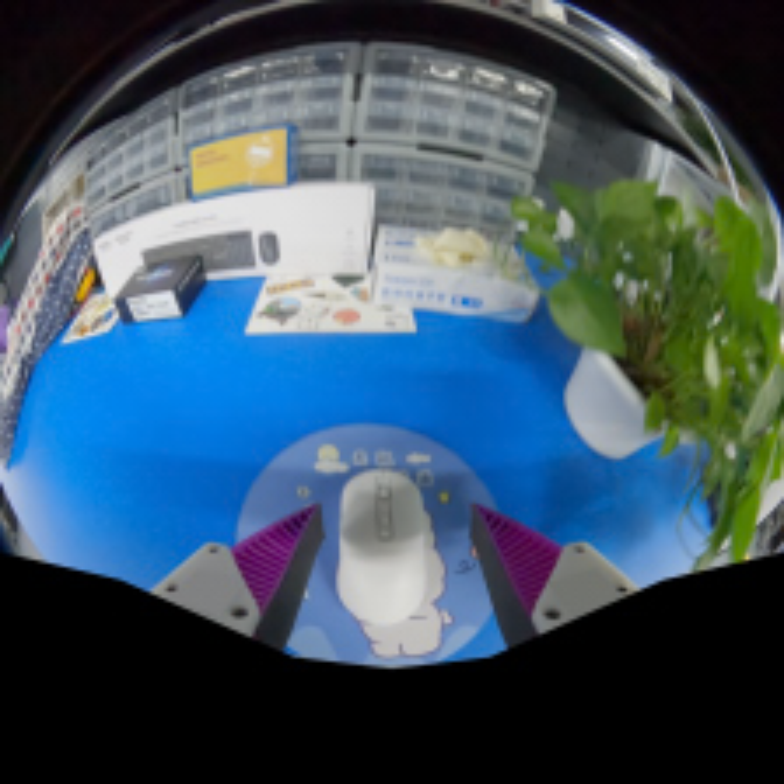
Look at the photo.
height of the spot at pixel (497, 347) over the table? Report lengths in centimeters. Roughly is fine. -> 0 cm
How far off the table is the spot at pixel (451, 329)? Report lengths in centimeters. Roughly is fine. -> 0 cm
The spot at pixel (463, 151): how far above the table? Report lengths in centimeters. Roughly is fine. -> 20 cm
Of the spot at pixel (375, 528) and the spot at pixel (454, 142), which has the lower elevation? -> the spot at pixel (375, 528)
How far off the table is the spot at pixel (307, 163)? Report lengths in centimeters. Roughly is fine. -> 17 cm
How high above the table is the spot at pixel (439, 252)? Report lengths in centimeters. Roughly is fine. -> 8 cm
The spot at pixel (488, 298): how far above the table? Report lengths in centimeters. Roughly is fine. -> 3 cm
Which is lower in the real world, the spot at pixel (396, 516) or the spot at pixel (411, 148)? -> the spot at pixel (396, 516)
